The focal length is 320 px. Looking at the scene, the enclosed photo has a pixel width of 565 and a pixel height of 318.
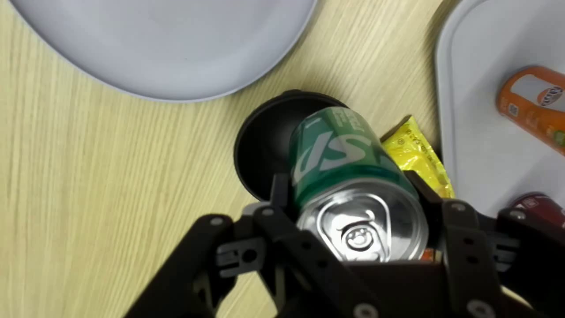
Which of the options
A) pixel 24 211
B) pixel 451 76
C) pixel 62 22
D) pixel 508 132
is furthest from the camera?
pixel 24 211

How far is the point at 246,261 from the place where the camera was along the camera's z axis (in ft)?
0.378

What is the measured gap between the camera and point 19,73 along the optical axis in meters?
0.305

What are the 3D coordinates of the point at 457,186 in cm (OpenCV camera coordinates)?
(20.8, 3.8, 38.9)

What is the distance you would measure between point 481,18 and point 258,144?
23.8cm

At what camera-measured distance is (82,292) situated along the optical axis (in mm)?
460

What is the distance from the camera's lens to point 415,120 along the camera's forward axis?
34.5 centimetres

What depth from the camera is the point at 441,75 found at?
30.4cm

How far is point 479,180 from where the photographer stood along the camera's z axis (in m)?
0.385

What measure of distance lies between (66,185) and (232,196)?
0.188 meters

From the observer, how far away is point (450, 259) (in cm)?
8.5

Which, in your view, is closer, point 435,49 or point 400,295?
point 400,295

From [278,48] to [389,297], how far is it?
0.250 m

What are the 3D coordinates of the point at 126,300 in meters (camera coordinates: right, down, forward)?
(-0.234, 0.213, 0.473)

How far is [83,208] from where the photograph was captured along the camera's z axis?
0.386 meters

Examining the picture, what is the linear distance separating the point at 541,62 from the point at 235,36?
29.8 cm

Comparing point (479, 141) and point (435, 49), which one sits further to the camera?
point (479, 141)

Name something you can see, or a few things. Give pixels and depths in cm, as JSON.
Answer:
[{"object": "green can", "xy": [344, 152], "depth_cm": 14.7}]
